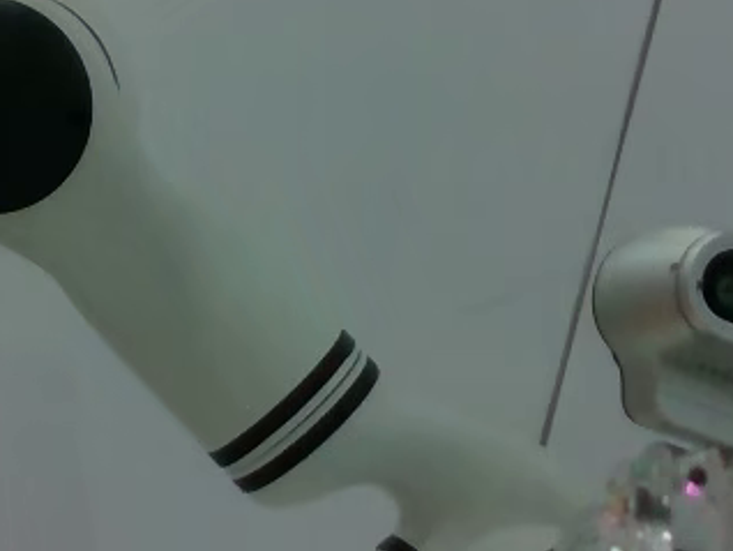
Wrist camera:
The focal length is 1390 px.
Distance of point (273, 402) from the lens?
Roughly 40.8 centimetres.
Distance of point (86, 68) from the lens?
Roughly 37.9 centimetres.
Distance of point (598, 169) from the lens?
Roughly 73.7 centimetres.
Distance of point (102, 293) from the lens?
Roughly 39.8 centimetres.
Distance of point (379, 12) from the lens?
Roughly 73.9 centimetres.
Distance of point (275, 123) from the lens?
Roughly 73.7 centimetres.
